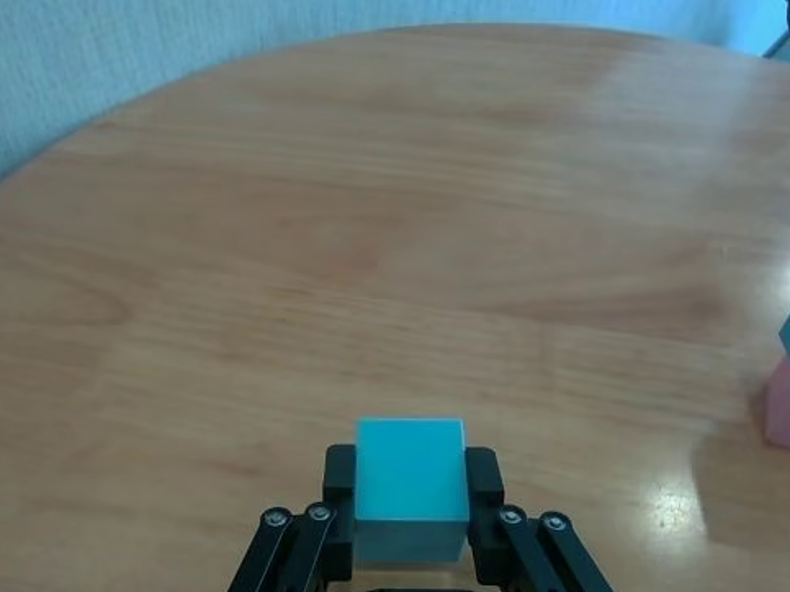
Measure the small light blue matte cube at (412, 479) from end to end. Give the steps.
Actual size ≈ 3.9 cm
Edges: (410, 562), (414, 419)
Size in the image = sqrt((414 - 410)^2 + (562 - 419)^2) = 143 px
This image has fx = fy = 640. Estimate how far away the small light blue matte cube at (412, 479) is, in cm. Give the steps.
Depth = focal length * actual size / size in the image = 640 * 3.9 / 143 = 17.5 cm
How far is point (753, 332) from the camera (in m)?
0.258
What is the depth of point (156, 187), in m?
0.329
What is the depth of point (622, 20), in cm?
96.9
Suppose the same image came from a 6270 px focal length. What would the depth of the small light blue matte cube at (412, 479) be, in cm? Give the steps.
Depth = focal length * actual size / size in the image = 6270 * 3.9 / 143 = 171.0 cm
